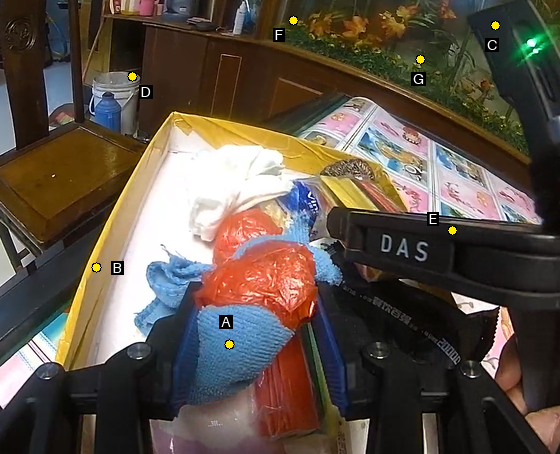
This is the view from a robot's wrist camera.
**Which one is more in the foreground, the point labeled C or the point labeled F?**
the point labeled C

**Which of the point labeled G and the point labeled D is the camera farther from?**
the point labeled D

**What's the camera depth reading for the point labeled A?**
9.6 centimeters

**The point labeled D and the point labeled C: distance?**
198.3 centimeters

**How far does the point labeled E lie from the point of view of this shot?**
8.0 centimeters

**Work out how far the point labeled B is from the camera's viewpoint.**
14.4 centimeters

